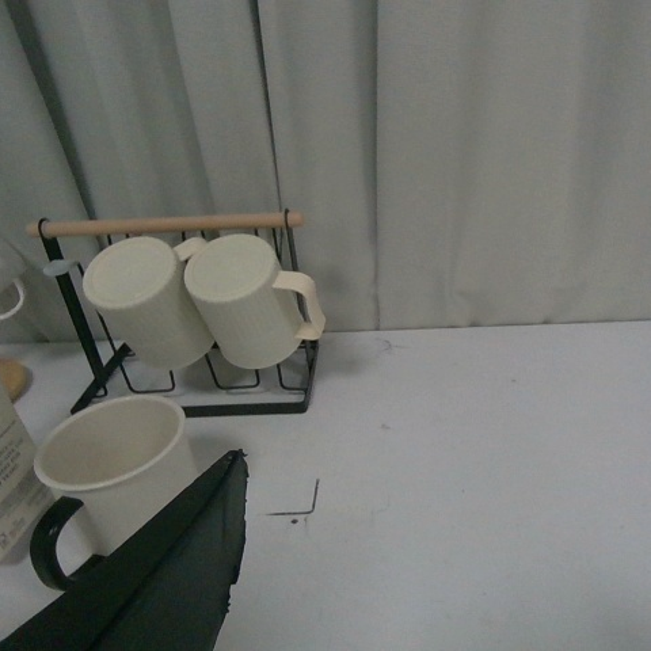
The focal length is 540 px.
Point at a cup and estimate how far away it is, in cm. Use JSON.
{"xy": [240, 288], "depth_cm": 41.8}
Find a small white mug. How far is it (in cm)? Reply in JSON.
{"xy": [120, 457], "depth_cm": 40.4}
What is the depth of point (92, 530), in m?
0.348
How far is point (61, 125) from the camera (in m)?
0.506
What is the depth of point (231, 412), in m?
0.516
